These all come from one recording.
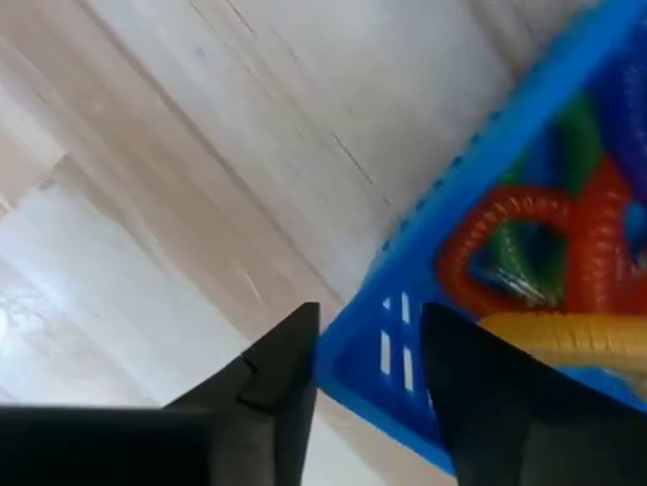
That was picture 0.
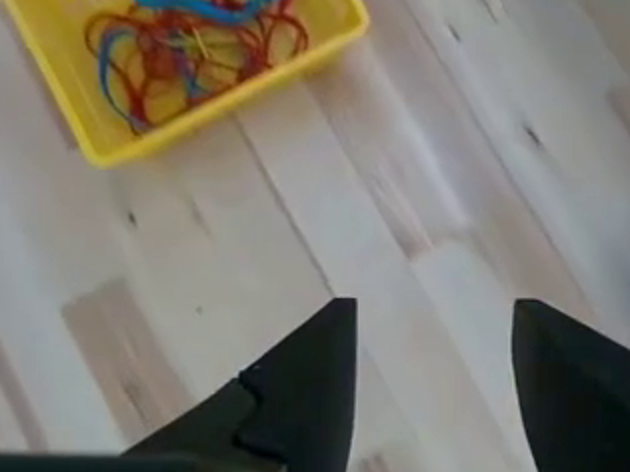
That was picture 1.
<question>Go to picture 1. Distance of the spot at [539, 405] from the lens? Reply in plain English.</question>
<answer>By my estimate, the spot at [539, 405] is 9.0 cm from the camera.</answer>
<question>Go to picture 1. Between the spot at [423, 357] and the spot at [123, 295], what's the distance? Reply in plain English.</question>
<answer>Measured point to point, the spot at [423, 357] and the spot at [123, 295] are 16.7 cm apart.</answer>
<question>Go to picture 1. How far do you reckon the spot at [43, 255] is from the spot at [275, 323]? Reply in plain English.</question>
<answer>In the real scene, the spot at [43, 255] and the spot at [275, 323] are separated by 13.1 cm, point to point.</answer>
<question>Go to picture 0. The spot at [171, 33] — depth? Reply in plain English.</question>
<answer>Looking through the camera, the spot at [171, 33] is about 11.9 cm away.</answer>
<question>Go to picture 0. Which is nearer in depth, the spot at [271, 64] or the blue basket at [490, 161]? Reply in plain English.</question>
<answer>The nearer to the camera, of the spot at [271, 64] and the blue basket at [490, 161], is the blue basket at [490, 161].</answer>
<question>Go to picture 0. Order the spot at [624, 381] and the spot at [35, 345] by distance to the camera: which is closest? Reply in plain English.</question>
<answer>Looking at the spot at [624, 381] and the spot at [35, 345], the camera sits closer to the spot at [624, 381].</answer>
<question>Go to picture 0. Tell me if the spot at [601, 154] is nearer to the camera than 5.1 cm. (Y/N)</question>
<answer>N</answer>
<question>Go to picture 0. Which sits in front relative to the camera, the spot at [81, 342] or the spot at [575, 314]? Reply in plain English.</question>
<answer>Looking at the spot at [81, 342] and the spot at [575, 314], what sits nearer the lens is the spot at [575, 314].</answer>
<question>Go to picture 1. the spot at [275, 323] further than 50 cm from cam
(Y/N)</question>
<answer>N</answer>
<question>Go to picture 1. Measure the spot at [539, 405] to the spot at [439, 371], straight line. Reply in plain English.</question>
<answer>The segment joining the spot at [539, 405] and the spot at [439, 371] has a length of 27.6 cm.</answer>
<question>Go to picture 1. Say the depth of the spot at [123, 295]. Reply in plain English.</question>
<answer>The distance between the lens and the spot at [123, 295] is 36.6 cm.</answer>
